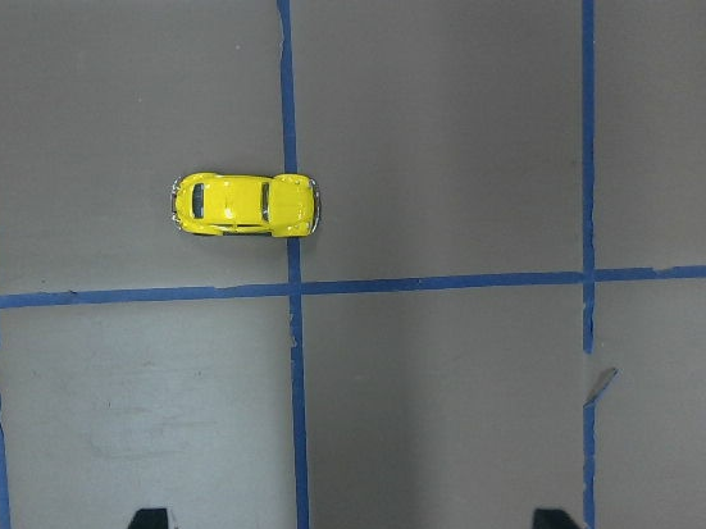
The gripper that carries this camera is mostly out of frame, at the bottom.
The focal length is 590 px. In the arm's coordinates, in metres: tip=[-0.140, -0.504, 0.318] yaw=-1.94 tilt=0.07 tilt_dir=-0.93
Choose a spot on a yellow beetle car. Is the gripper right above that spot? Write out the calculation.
Yellow beetle car: pixel (212, 204)
Where the gripper would land: (300, 363)
Error right in the picture ≈ -0.065 m
Error up in the picture ≈ 0.125 m
Picture right, in the arm's axes = (cos(yaw), sin(yaw)) = (cos(-1.94), sin(-1.94)) = (-0.361, -0.933)
Picture up, in the arm's axes = (-sin(yaw), cos(yaw)) = (0.933, -0.361)
Move = error right × picture right + error up × picture up = -0.065 × (-0.361, -0.933) + 0.125 × (0.933, -0.361) = (0.140, 0.016) m
Target = tip + move = (-0.140, -0.504) + (0.140, 0.016) = (0.000, -0.488) m
Distance to move = √(0.140² + 0.016²) = 0.141 m
Lined up (within 0.02 m)? 0.141 ≥ 0.02, so no
